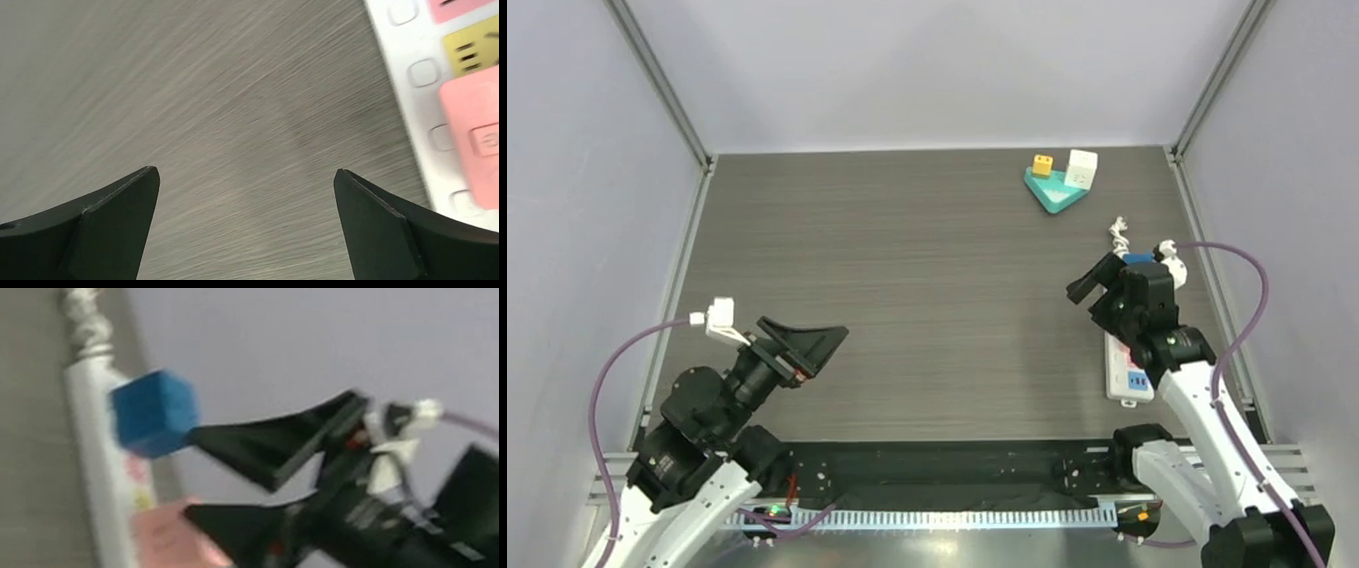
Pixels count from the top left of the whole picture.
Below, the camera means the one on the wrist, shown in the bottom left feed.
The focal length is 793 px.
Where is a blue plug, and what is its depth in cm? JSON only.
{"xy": [153, 411], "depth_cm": 71.6}
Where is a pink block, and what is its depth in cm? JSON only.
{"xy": [180, 538], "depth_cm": 68.7}
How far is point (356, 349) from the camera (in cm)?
89.1
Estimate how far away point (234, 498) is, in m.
0.924
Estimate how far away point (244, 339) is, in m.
0.953
